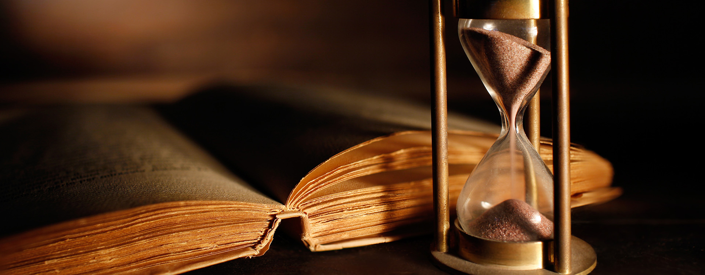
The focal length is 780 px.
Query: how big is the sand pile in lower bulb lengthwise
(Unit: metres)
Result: 0.032
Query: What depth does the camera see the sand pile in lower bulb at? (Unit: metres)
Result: 0.299
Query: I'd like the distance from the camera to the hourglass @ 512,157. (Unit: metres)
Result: 0.303
